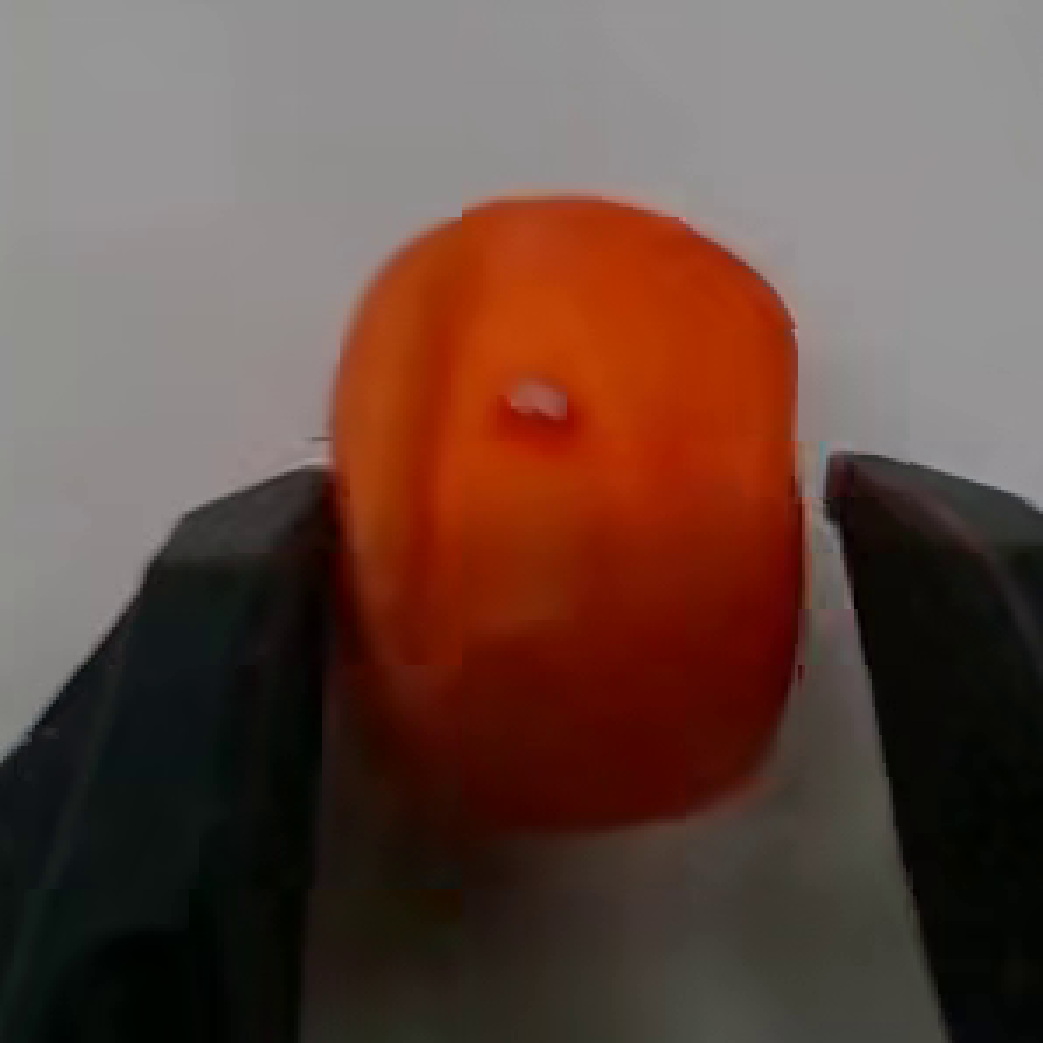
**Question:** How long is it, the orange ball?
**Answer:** about 0.044 meters

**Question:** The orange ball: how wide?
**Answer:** about 0.031 meters

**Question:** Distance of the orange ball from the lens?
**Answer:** about 0.090 meters

